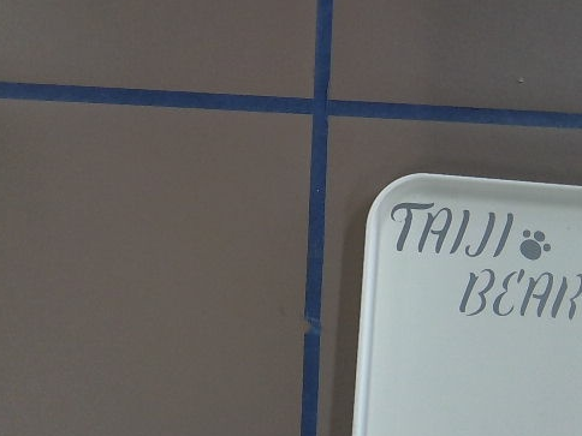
the spot at (556, 141) depth (cm) = 36.4
the spot at (464, 246) depth (cm) = 35.4
the spot at (499, 278) depth (cm) = 35.6
the spot at (532, 279) depth (cm) = 35.8
